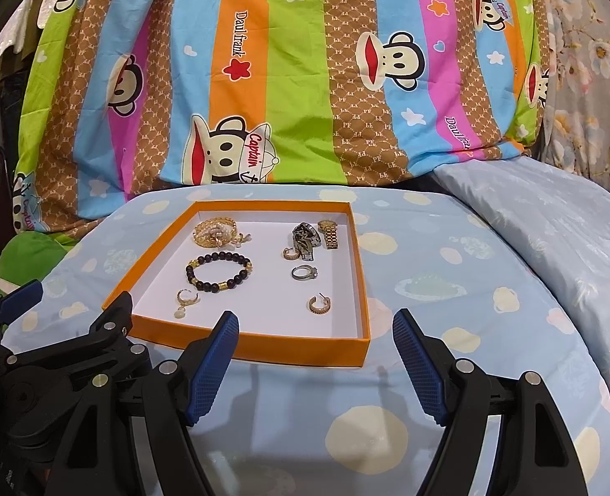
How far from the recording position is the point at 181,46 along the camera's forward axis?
0.428 meters

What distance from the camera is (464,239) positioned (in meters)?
0.298

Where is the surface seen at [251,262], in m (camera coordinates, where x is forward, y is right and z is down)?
(0.256, -0.053, 0.015)

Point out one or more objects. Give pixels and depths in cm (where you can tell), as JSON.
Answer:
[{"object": "striped blanket", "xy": [272, 95], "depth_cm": 51.5}, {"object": "rumpled quilt", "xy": [563, 236]}, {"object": "orange tray", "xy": [298, 343], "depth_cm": 15.1}, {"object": "bead bracelet", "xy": [219, 272]}]

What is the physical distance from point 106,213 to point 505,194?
0.882 metres

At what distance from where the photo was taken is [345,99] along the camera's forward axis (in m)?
0.528

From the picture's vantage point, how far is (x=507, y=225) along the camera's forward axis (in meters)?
0.283

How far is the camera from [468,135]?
0.537 meters

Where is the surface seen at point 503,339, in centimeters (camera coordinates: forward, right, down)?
(16.4, 17.1, 7.9)

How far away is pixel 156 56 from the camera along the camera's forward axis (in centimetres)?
47.4

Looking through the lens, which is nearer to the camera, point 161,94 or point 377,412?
point 377,412

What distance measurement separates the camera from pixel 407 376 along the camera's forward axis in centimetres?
15.3

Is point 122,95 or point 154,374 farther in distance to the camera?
point 122,95

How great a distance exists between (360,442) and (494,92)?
92.5 cm

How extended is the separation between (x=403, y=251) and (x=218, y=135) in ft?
1.459

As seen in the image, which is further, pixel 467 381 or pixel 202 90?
pixel 202 90

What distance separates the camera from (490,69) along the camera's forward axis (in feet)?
1.701

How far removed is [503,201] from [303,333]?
1.261 feet
